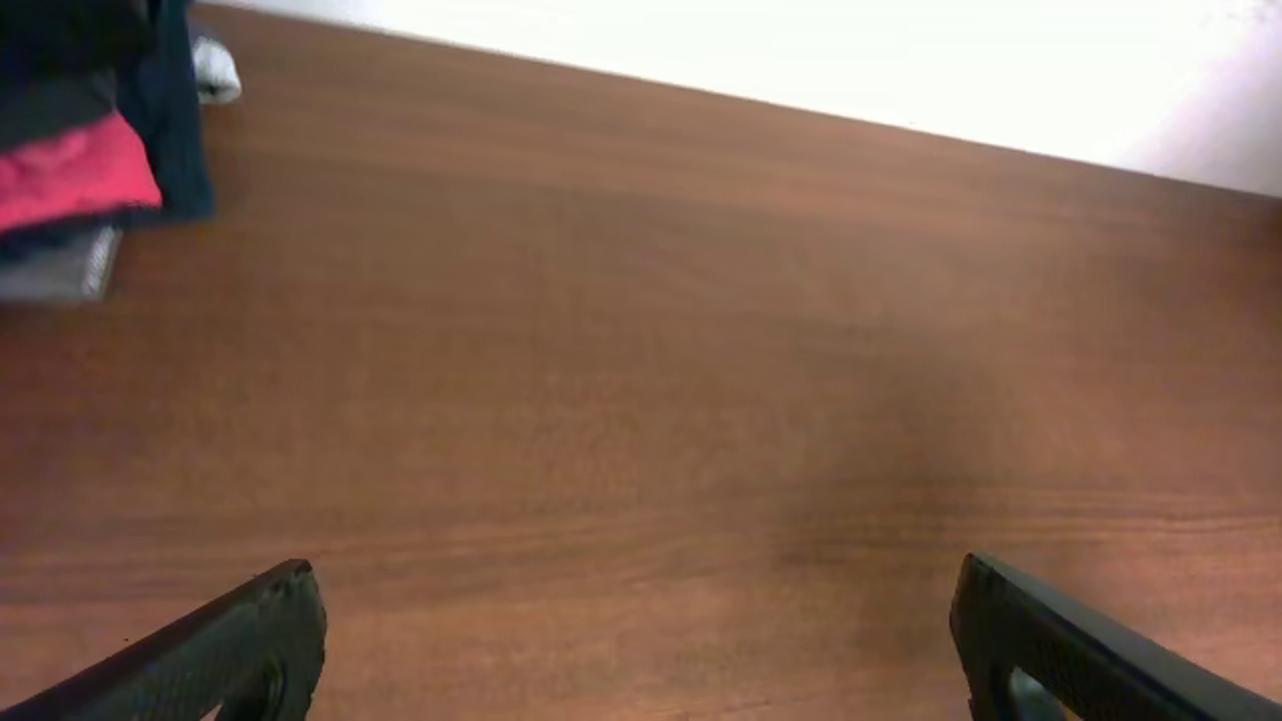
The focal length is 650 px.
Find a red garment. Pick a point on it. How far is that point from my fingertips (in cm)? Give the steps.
Where the fingertips would meet: at (636, 593), depth ≈ 9.5 cm
Red garment: at (77, 173), depth ≈ 29.6 cm
Forward = object depth - fingertip depth = 29.6 - 9.5 = 20.1 cm
Right of the fingertips ≈ -25.9 cm
Down from the fingertips ≈ -12.1 cm
Straight-line distance = sqrt(forward^2 + right^2 + down^2) = sqrt(20.1^2 + (-25.9)^2 + (-12.1)^2) = 34.9 cm
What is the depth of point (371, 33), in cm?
48.7
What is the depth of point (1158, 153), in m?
0.735
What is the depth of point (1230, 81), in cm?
66.0
